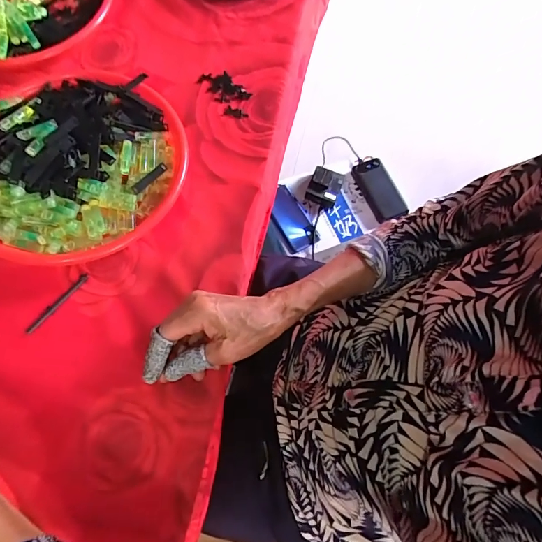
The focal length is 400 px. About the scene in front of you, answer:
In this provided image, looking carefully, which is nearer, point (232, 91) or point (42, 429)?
point (42, 429)

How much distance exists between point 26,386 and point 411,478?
35.8 centimetres

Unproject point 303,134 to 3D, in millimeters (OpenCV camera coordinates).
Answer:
(96, -404, 1176)

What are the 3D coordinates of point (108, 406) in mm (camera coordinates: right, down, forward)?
(-157, 131, 384)

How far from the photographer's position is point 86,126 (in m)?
0.429

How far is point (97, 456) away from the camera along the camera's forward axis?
371 millimetres

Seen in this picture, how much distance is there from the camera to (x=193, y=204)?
453mm

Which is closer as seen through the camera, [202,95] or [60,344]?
[60,344]

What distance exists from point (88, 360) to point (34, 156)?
0.215 m

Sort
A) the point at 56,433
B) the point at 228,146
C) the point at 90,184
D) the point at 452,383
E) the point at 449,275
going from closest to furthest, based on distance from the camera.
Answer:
the point at 452,383, the point at 449,275, the point at 56,433, the point at 90,184, the point at 228,146

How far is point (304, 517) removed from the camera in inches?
16.74

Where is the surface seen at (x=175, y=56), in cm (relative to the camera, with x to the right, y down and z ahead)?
(-12.8, -28.8, 53.4)

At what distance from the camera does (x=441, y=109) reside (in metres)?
1.466

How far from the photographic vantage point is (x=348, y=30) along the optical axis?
1008 millimetres

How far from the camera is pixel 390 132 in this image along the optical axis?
133.1 cm

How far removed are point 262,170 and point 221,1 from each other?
0.300m

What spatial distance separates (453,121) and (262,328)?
140.7 cm

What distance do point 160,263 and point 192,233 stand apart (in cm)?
4.7

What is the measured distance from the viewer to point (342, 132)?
124.5 centimetres

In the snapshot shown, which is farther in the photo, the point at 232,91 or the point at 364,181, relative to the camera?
the point at 364,181

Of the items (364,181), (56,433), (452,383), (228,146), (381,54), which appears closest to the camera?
(452,383)

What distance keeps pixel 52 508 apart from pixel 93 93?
1.401 ft

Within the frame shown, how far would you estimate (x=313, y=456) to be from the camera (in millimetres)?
397
